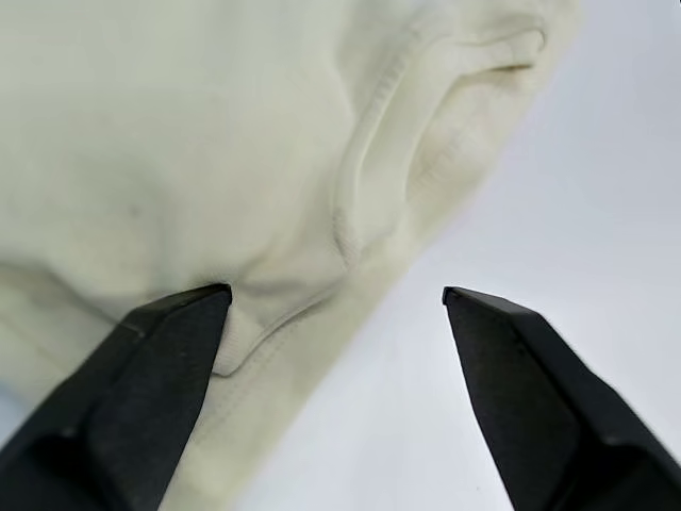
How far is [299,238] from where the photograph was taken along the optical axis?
96 millimetres

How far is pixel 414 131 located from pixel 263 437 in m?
0.114

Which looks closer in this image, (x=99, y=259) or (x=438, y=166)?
(x=99, y=259)

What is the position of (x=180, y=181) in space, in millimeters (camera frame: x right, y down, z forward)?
(-43, -25, 87)

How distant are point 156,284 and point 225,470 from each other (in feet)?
0.184

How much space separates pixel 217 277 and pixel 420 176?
7.9cm

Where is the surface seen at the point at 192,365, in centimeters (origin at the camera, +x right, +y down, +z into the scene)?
(-3.5, 2.2, 7.6)

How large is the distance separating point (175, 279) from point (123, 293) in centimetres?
1.3

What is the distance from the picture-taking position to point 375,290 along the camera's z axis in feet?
0.365

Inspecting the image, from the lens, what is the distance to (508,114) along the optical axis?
14.1 centimetres

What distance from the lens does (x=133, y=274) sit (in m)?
0.085

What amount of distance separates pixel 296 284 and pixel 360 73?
7.7cm

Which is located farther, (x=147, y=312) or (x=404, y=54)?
(x=404, y=54)

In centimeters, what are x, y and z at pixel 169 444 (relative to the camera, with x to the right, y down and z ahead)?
(-3.6, 3.6, 6.9)

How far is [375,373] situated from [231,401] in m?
0.049

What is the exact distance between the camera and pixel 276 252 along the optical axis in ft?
0.306

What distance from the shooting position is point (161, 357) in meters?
0.065

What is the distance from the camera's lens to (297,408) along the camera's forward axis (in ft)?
0.346

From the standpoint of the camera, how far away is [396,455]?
0.376ft

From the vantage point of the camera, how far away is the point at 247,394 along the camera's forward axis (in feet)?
0.320
